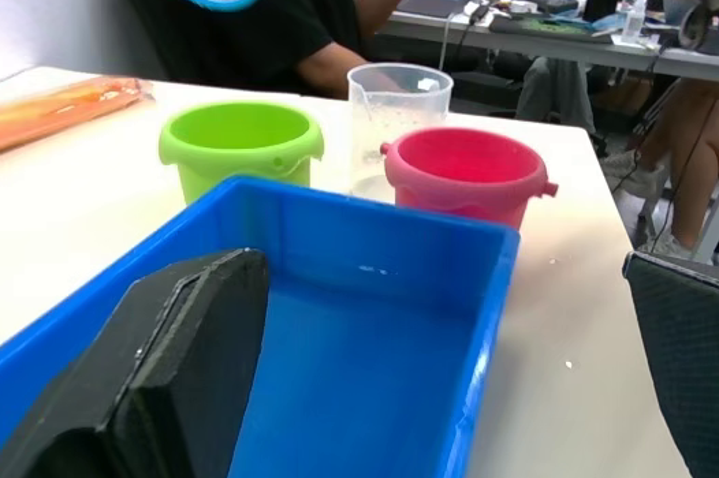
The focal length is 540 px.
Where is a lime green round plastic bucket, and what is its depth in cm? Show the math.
Pixel: (219, 152)
Endpoints: (160, 159), (322, 135)
Span in the image = √((322 − 160)² + (159 − 135)²) = 164 px
Physical span ≈ 11.6 cm
Depth = focal length × physical span / span in the image = 540 × 11.6 / 164 = 38.2 cm
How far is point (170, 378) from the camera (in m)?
0.058
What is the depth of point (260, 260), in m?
0.094
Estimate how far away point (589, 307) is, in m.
0.398
